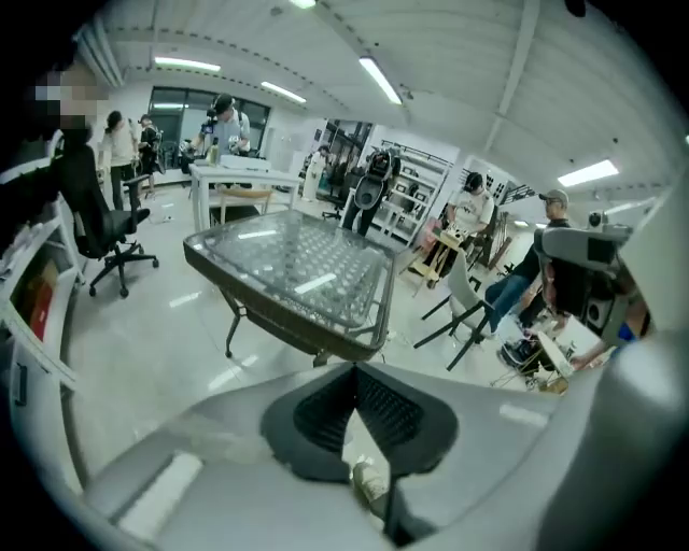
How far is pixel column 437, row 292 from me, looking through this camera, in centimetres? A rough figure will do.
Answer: 202
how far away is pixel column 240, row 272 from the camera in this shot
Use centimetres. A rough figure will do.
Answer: 33
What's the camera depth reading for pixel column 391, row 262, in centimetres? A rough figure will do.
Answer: 66
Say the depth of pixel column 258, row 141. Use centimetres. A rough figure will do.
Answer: 356
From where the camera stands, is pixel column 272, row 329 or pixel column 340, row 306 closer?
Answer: pixel column 340, row 306
